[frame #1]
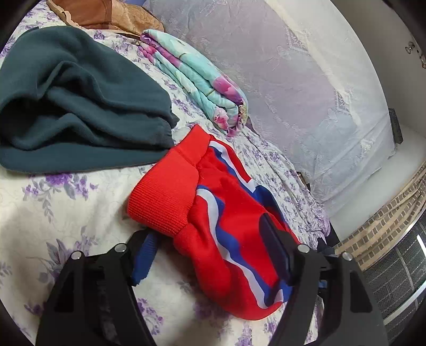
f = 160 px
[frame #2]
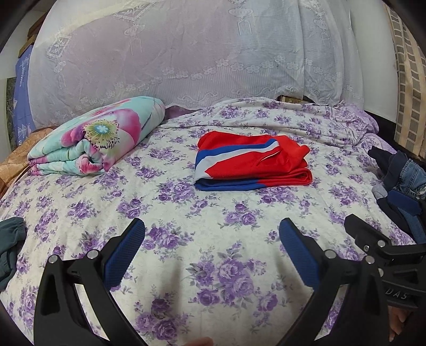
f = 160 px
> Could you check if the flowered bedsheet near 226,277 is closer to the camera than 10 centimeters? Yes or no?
no
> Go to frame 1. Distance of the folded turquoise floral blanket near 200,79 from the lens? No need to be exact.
The folded turquoise floral blanket near 200,79 sits about 39 centimeters away.
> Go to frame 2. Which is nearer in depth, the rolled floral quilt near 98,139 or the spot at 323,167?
The rolled floral quilt near 98,139 sits closer.
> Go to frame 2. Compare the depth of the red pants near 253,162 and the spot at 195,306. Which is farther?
The red pants near 253,162 is more distant.
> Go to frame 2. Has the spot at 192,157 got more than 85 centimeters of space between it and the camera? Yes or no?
no
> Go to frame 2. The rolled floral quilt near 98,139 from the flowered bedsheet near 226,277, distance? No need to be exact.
33 centimeters or so.
